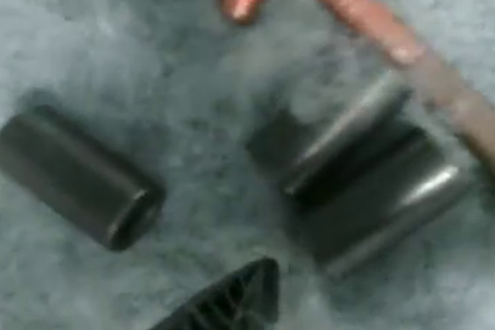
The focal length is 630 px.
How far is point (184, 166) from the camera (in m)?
0.14
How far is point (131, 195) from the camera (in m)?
0.13
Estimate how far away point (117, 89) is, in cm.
14.8
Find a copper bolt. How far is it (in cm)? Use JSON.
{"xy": [452, 104], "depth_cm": 13.8}
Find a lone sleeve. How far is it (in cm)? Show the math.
Location: (77, 179)
Edge pixels: (6, 123), (149, 227)
Span in pixels = √((149 - 6)² + (227 - 123)²) = 177 px
Real span ≈ 3.7 cm
Depth = focal length · real span / span in pixels = 630 · 3.7 / 177 = 13.2 cm
